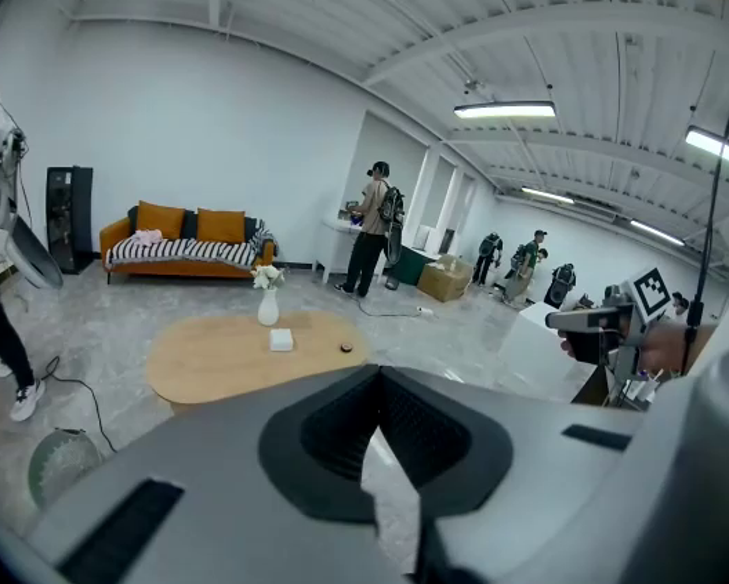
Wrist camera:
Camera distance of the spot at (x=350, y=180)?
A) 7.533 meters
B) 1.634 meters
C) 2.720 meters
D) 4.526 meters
C
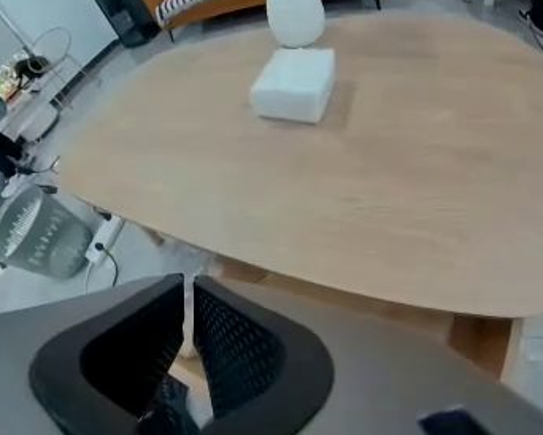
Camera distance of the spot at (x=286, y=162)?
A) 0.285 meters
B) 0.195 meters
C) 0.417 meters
A
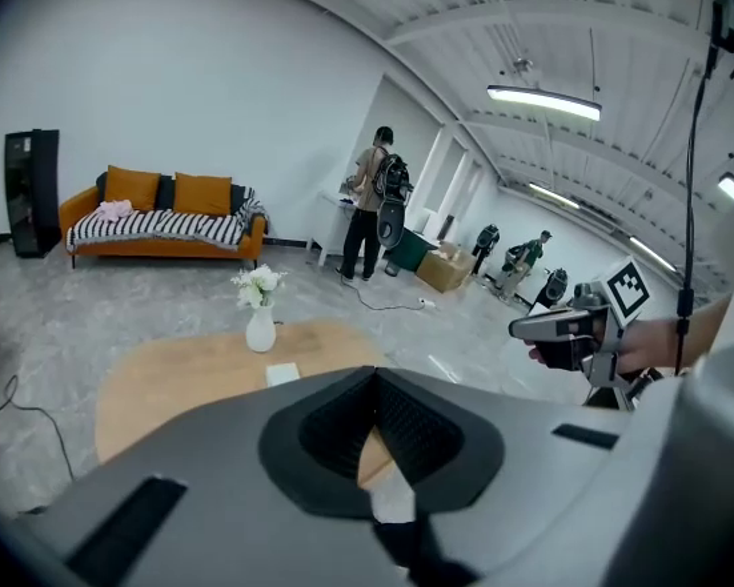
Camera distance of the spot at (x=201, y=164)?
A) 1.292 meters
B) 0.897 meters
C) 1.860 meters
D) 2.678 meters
A
